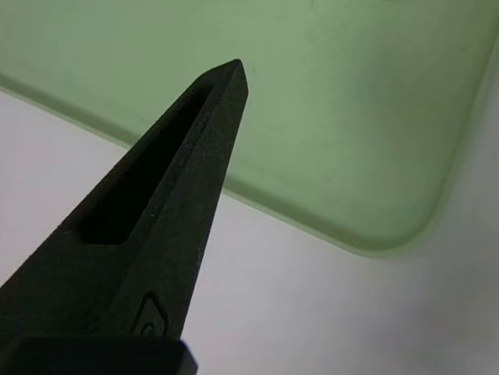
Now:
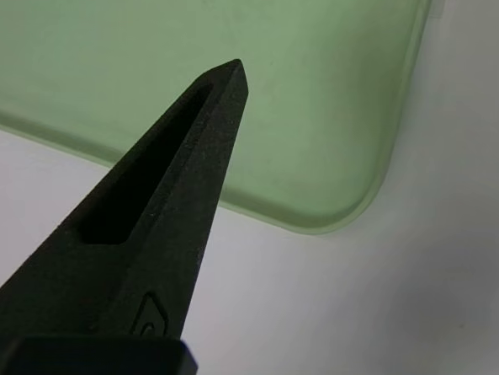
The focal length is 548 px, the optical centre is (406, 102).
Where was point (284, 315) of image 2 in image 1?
[332, 330]
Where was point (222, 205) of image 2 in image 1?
[284, 219]
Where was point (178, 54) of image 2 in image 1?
[249, 67]
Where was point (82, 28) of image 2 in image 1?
[155, 32]
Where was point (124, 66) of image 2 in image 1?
[194, 72]
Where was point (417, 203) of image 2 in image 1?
[474, 235]
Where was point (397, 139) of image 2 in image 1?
[459, 171]
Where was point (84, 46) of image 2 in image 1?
[156, 50]
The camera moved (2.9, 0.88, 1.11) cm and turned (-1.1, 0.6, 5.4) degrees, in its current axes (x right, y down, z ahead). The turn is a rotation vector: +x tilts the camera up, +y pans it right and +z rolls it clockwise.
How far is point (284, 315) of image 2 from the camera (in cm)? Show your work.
In image 1: (332, 330)
Lens distortion: small
With the camera's turn undone = (332, 330) rotated by (1.1, -0.6, -5.4) degrees = (348, 324)
Disparity in x = 348 − 284 = 64 px
Pixels from centre = 348 − 406 = -58 px
Depth = (focal length × move right − pixels from centre × move ahead) ÷ disparity = (548 × 2.9 − (-58) × 1.11) ÷ 64 = (1589.2 − (-64.38)) ÷ 64 = 1653.58 ÷ 64 = 25.8 cm
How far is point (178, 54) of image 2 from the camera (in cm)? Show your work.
In image 1: (249, 67)
Lens distortion: small
With the camera's turn undone = (249, 67) rotated by (1.1, -0.6, -5.4) degrees = (239, 72)
Disparity in x = 239 − 178 = 61 px
Pixels from centre = 239 − 406 = -167 px
Depth = (focal length × move right − pixels from centre × move ahead) ÷ disparity = (548 × 2.9 − (-167) × 1.11) ÷ 61 = (1589.2 − (-185.37)) ÷ 61 = 1774.57 ÷ 61 = 29.1 cm
